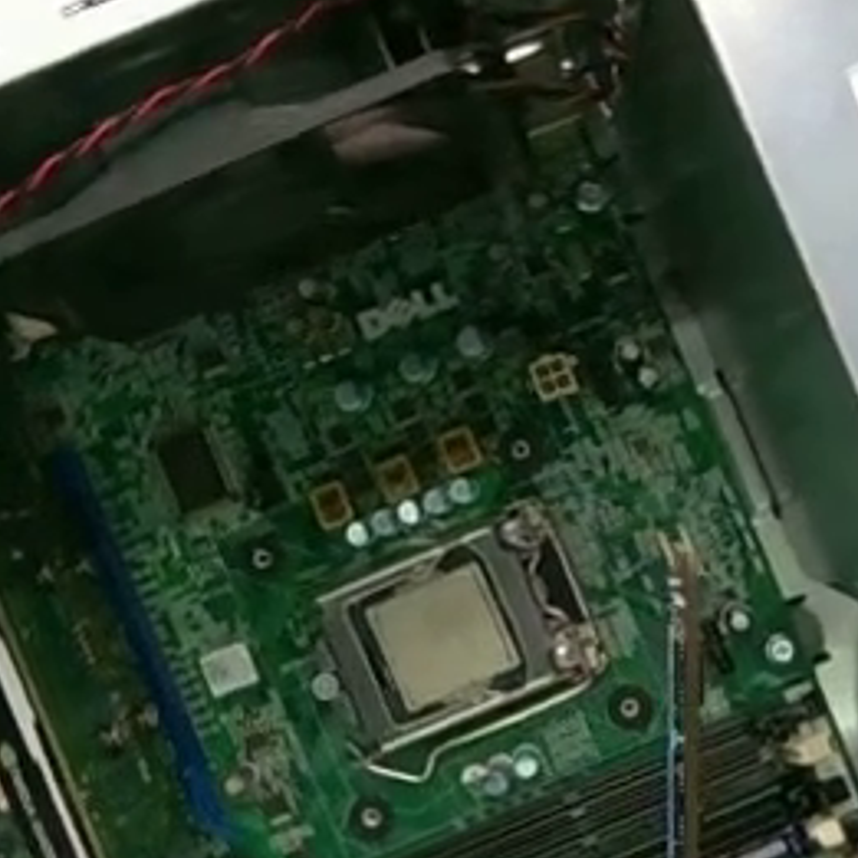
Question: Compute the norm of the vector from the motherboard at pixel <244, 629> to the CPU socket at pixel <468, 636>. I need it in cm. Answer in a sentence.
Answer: The motherboard at pixel <244, 629> and the CPU socket at pixel <468, 636> sit about 6.0 cm from each other.

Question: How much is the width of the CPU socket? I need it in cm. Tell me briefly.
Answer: Width-wise, the CPU socket comes in at 6.8 cm.

